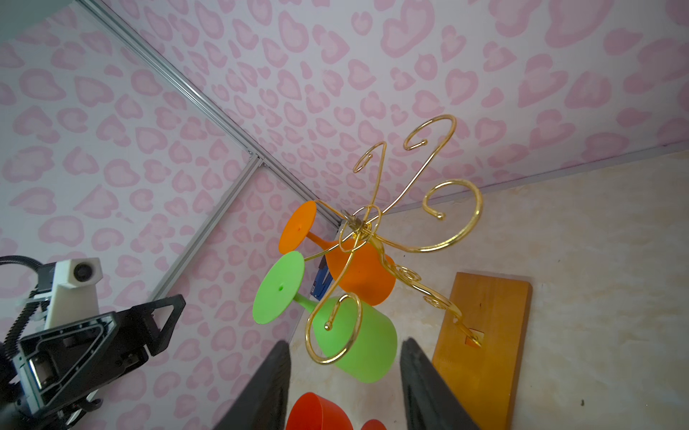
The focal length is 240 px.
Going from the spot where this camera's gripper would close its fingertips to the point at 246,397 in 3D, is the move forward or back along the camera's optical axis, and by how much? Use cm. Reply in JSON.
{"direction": "back", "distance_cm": 2.8}

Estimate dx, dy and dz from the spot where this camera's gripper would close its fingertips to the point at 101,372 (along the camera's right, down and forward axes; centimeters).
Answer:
(-25.5, 10.4, 16.1)

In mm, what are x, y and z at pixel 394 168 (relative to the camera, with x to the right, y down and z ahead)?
(146, -124, 678)

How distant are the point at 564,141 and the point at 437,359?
1.452ft

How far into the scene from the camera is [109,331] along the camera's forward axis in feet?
0.744

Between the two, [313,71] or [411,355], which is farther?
[313,71]

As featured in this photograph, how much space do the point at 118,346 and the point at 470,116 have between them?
65.4cm

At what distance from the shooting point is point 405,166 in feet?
2.148

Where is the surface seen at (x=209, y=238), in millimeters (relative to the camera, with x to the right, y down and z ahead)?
(-410, 64, 742)

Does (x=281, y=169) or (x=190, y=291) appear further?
(x=281, y=169)

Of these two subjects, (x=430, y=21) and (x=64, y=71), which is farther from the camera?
(x=64, y=71)

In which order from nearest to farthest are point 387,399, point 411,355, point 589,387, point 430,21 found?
point 411,355, point 589,387, point 430,21, point 387,399

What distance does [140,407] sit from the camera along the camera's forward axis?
23.61 inches

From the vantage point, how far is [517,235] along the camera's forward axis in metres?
0.458

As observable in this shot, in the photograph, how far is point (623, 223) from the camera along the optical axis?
359 mm

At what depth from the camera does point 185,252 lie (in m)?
0.680

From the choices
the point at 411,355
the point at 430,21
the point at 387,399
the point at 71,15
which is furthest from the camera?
the point at 71,15

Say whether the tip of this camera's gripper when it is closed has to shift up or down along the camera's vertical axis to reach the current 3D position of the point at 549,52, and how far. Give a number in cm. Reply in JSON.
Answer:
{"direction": "up", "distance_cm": 28.3}

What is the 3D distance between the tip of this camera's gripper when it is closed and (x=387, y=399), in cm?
46.3

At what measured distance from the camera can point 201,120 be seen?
0.764 metres

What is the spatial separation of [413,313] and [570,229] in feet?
1.018

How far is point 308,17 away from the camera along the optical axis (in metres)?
0.470

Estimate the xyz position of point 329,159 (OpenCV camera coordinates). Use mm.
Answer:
(-39, -166, 762)

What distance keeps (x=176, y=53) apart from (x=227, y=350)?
2.683ft

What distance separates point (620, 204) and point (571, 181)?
0.081m

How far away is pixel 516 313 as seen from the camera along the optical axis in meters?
0.371

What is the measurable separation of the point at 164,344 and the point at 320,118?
0.551m
